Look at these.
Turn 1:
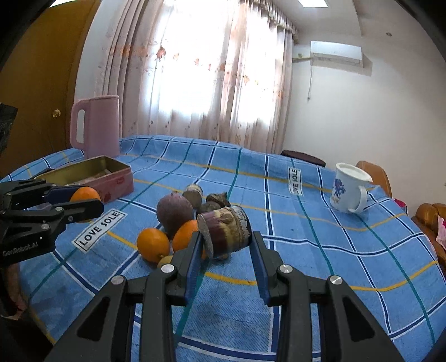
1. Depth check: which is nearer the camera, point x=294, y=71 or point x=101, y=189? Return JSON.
{"value": "point x=101, y=189"}
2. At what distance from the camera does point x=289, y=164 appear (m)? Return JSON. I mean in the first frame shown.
{"value_m": 0.44}
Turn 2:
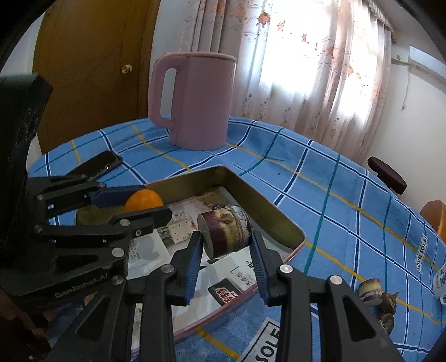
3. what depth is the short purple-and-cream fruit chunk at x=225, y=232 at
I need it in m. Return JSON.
{"value_m": 0.11}
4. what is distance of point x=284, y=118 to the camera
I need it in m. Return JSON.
{"value_m": 1.10}
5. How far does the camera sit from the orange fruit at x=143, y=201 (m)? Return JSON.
{"value_m": 0.14}
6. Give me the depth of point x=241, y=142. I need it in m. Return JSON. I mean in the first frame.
{"value_m": 1.86}
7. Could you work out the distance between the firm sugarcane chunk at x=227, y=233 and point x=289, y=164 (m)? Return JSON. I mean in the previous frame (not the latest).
{"value_m": 0.39}
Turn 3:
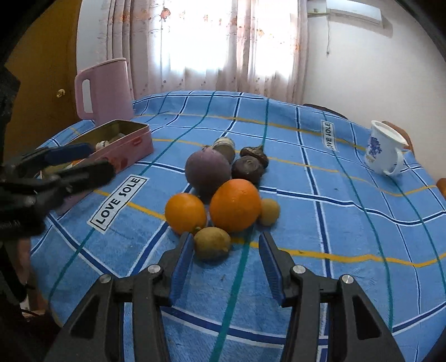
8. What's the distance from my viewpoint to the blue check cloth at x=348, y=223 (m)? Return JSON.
{"value_m": 0.15}
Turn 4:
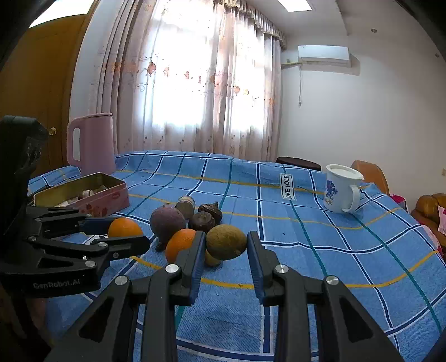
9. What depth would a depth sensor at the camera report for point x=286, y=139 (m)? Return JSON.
{"value_m": 2.45}
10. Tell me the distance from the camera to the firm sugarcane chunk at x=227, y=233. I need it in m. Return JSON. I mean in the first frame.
{"value_m": 0.11}
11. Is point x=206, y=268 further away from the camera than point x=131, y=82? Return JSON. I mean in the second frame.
{"value": false}
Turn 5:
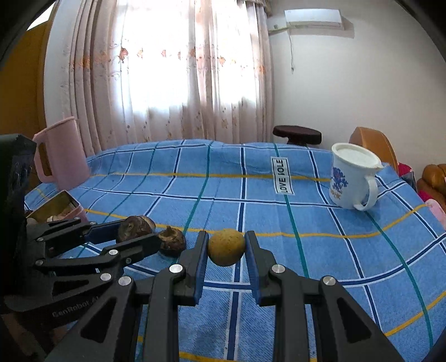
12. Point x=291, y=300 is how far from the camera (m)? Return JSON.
{"value_m": 0.05}
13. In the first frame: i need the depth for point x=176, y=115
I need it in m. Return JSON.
{"value_m": 1.25}
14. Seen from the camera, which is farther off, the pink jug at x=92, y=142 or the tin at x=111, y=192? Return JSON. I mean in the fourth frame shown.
{"value": "pink jug"}
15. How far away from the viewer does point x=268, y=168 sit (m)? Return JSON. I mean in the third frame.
{"value_m": 0.24}
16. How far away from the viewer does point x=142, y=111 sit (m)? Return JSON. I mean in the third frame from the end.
{"value_m": 0.48}
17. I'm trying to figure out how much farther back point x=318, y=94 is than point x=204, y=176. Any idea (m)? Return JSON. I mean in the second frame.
{"value_m": 0.78}
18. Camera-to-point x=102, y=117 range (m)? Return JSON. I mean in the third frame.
{"value_m": 0.38}
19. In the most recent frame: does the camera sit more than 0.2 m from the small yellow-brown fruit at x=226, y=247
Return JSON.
{"value": false}
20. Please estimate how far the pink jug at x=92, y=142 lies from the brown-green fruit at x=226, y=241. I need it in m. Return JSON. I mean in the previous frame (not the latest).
{"value_m": 0.57}
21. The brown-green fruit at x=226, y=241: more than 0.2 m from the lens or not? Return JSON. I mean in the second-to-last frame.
{"value": false}
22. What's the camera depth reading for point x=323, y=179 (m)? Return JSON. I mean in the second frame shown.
{"value_m": 0.31}
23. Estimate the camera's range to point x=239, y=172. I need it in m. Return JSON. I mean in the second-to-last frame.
{"value_m": 0.47}
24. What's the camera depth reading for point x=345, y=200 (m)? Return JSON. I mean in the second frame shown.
{"value_m": 0.28}
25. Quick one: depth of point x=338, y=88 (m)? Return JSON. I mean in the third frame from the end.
{"value_m": 1.63}
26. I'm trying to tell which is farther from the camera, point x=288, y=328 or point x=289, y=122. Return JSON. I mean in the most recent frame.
{"value": "point x=289, y=122"}
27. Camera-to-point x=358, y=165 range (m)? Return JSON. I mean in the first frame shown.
{"value_m": 1.22}
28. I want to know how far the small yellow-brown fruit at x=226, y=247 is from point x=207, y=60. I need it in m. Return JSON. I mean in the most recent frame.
{"value_m": 1.66}
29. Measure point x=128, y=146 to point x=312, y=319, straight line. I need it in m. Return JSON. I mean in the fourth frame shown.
{"value_m": 1.29}
